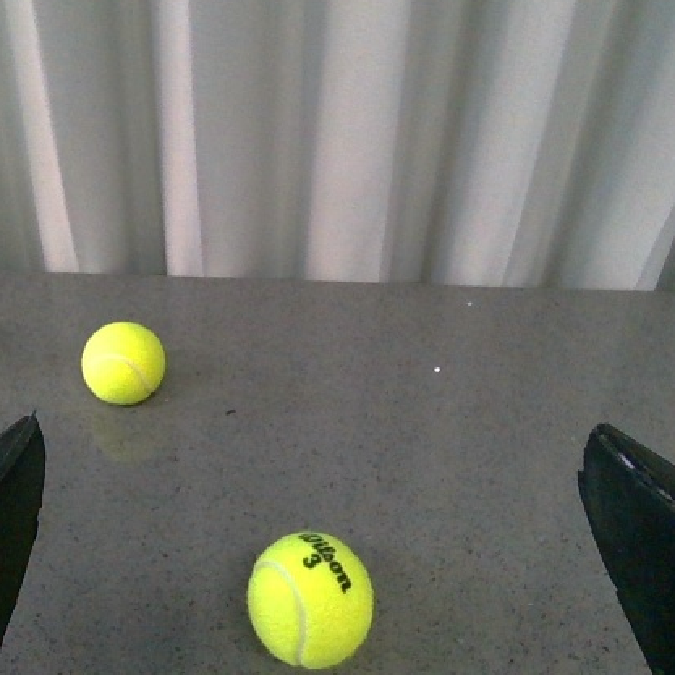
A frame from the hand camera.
If you want to line up with the ball @ (x=308, y=598), is it a left or a right move? -> right
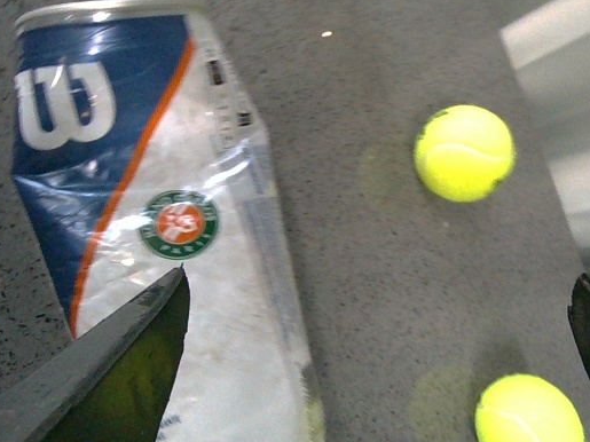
If you want to line up with the ball @ (x=464, y=147), is it a left or a right move? -> right
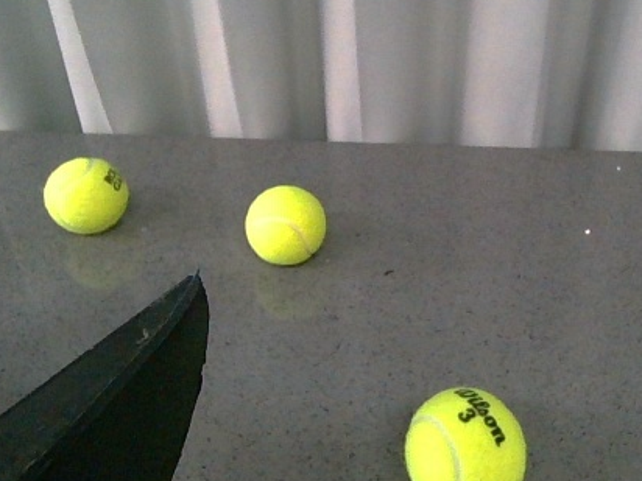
If you want to line up with the ball @ (x=465, y=445), is it a left or a right move? -> right
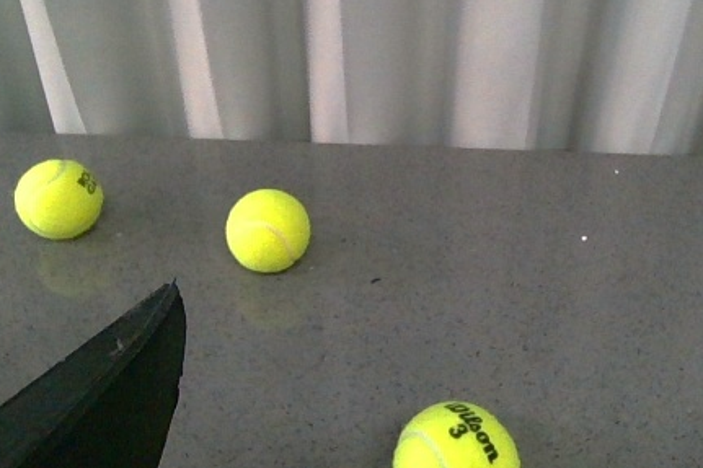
If you want to line up with the ball @ (x=454, y=467), is it a left or a right move? -> right
